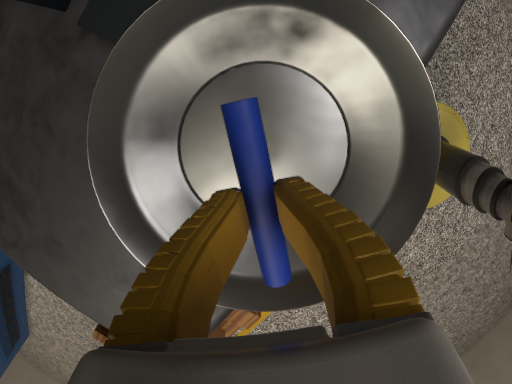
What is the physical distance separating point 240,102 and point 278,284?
12.7 cm

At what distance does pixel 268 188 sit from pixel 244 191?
0.01 m

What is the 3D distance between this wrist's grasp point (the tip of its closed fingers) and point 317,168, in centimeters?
15.3

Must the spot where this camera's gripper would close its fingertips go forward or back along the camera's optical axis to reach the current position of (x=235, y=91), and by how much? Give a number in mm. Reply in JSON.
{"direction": "forward", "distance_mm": 102}

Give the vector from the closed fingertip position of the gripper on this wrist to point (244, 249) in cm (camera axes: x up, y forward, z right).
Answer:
(-6.3, 15.8, -1.8)

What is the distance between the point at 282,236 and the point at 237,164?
5.8cm

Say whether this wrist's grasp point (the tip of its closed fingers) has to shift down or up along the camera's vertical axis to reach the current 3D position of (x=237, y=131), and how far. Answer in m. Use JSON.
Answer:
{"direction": "up", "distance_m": 0.042}

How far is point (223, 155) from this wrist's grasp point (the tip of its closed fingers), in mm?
144

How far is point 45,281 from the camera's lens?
0.40 m

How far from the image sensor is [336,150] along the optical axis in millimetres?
292

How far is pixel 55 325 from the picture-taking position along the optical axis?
70.57 inches

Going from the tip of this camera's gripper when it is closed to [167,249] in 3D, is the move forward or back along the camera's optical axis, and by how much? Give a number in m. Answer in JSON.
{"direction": "back", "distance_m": 0.060}

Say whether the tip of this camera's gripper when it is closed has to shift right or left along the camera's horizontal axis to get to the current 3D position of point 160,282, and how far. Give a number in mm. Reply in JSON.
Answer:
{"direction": "left", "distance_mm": 37}

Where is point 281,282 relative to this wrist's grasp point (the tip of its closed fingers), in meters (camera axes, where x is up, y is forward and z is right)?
(-0.057, 0.015, 0.015)

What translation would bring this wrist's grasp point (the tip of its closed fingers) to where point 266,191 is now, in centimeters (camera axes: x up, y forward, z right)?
(0.9, -1.0, 0.3)

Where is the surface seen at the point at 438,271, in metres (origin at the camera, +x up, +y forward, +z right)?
(-0.527, 1.420, 1.210)

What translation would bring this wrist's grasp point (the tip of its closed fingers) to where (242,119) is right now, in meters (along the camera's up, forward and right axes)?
(0.048, -0.027, -0.011)

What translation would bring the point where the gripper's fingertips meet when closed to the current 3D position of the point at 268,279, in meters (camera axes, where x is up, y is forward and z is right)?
(-0.055, 0.017, 0.006)

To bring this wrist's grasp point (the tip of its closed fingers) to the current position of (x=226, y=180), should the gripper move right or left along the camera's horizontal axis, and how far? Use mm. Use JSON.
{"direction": "left", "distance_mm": 38}

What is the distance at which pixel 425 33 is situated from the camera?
9.25 inches
